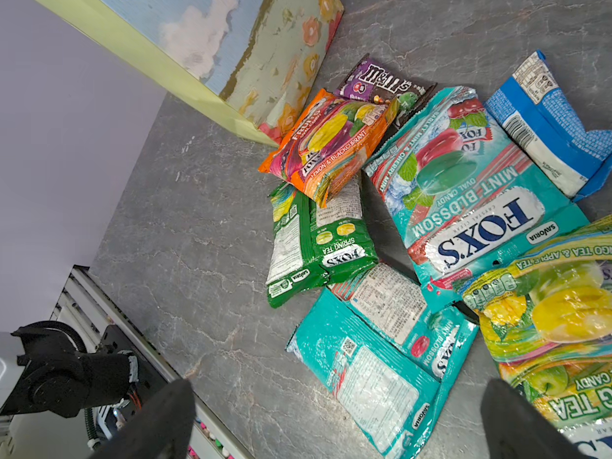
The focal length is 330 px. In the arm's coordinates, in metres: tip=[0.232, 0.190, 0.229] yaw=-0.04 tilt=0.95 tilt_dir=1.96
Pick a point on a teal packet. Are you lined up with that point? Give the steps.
Teal packet: pixel (379, 385)
Where the gripper would land if it went straight down: (471, 368)
Offset right in the image ≈ -0.069 m
Offset up in the image ≈ -0.013 m
Image right, in the arm's axes = (cos(yaw), sin(yaw)) = (cos(-0.04), sin(-0.04)) = (0.999, -0.040)
Image up, in the arm's axes = (-sin(yaw), cos(yaw)) = (0.040, 0.999)
Move = offset right × image right + offset up × image up = -0.069 × (0.999, -0.040) + (-0.013) × (0.040, 0.999) = (-0.069, -0.010) m
Target = tip + move = (0.232, 0.190) + (-0.069, -0.010) = (0.163, 0.180) m
Distance to move = √((-0.069)² + (-0.010)²) = 0.070 m
Lined up (within 0.02 m)? 0.070 ≥ 0.02, so no
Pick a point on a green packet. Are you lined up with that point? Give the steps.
Green packet: pixel (323, 249)
Where the gripper would land if it went straight down: (471, 368)
Offset right in the image ≈ -0.113 m
Offset up in the image ≈ 0.097 m
Image right, in the arm's axes = (cos(yaw), sin(yaw)) = (cos(-0.04), sin(-0.04)) = (0.999, -0.040)
Image up, in the arm's axes = (-sin(yaw), cos(yaw)) = (0.040, 0.999)
Move = offset right × image right + offset up × image up = -0.113 × (0.999, -0.040) + 0.097 × (0.040, 0.999) = (-0.109, 0.101) m
Target = tip + move = (0.232, 0.190) + (-0.109, 0.101) = (0.123, 0.291) m
Distance to move = √((-0.109)² + 0.101²) = 0.149 m
Lined up (within 0.02 m)? 0.149 ≥ 0.02, so no
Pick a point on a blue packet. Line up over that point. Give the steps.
Blue packet: pixel (577, 156)
Where the gripper would land if it went straight down: (471, 368)
Offset right in the image ≈ 0.099 m
Offset up in the image ≈ 0.140 m
Image right, in the arm's axes = (cos(yaw), sin(yaw)) = (cos(-0.04), sin(-0.04)) = (0.999, -0.040)
Image up, in the arm's axes = (-sin(yaw), cos(yaw)) = (0.040, 0.999)
Move = offset right × image right + offset up × image up = 0.099 × (0.999, -0.040) + 0.140 × (0.040, 0.999) = (0.105, 0.136) m
Target = tip + move = (0.232, 0.190) + (0.105, 0.136) = (0.337, 0.326) m
Distance to move = √(0.105² + 0.136²) = 0.172 m
Lined up before the move (within 0.02 m)? 0.172 ≥ 0.02, so no
